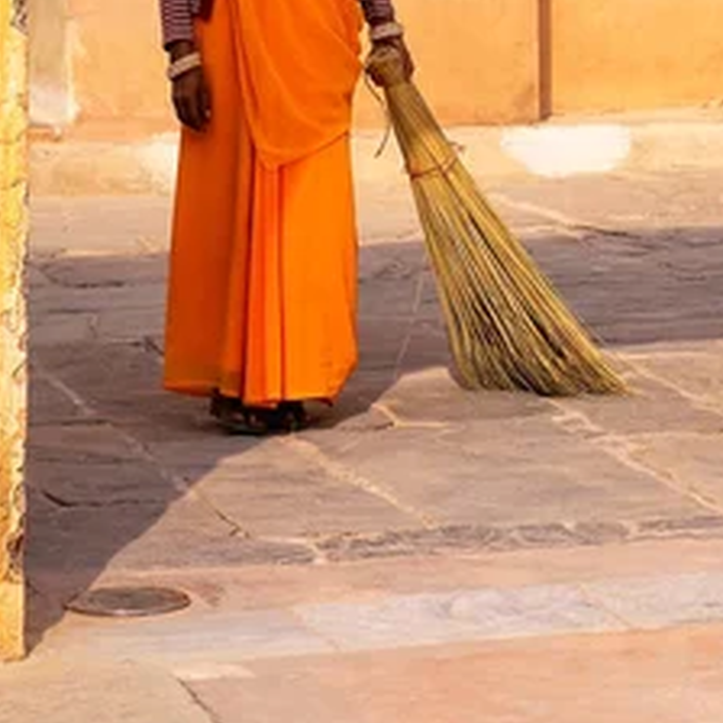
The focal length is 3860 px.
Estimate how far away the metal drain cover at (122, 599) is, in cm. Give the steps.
Edge pixels: (69, 601), (192, 601)
True span: about 21.3 cm
Span in pixels = 192 - 69 = 123 px
Distance from the camera = focal length * true span / span in pixels = 3860 * 21.3 / 123 = 668.4 cm
